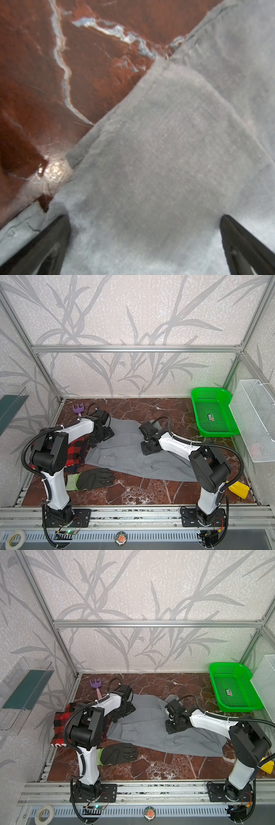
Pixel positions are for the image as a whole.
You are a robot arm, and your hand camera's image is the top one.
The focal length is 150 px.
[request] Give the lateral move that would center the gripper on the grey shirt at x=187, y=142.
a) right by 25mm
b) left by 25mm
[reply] a
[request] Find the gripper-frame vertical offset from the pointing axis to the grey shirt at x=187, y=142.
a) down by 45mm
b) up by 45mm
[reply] b
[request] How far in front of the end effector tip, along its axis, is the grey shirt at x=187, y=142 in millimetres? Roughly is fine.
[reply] 16mm
